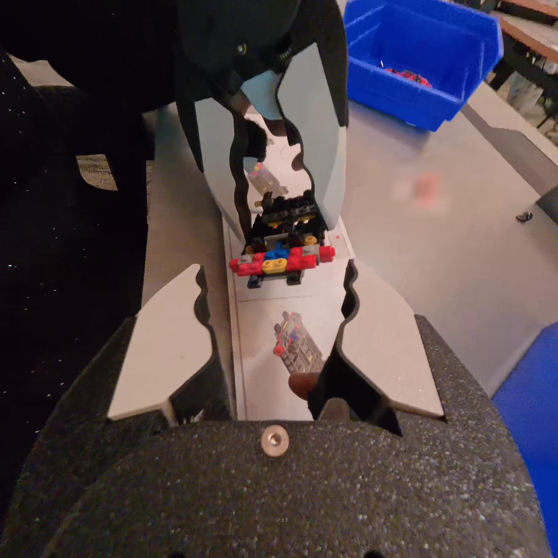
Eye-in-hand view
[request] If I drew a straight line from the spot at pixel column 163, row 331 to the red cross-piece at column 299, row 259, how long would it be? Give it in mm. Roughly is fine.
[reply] 78 mm
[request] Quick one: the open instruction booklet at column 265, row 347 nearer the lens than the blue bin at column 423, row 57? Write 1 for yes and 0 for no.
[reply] 1
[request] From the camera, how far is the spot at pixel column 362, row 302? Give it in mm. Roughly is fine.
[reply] 93 mm
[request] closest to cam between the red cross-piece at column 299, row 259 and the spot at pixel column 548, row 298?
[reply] the red cross-piece at column 299, row 259
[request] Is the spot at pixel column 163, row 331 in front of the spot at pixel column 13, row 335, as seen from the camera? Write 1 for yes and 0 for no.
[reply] 1
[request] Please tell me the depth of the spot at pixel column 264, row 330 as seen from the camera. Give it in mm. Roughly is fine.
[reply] 182 mm
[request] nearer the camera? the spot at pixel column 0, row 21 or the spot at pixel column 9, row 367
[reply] the spot at pixel column 9, row 367
